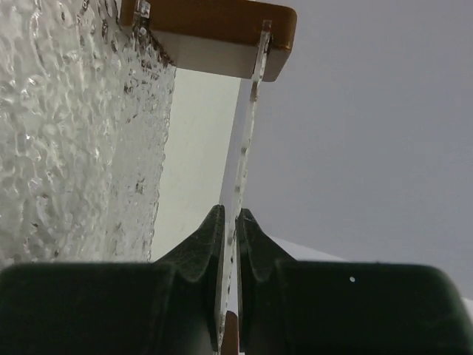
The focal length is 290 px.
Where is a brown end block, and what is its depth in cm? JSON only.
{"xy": [208, 36], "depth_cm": 13.8}
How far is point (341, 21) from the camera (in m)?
0.479
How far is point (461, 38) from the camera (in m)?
0.447
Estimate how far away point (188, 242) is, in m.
0.094
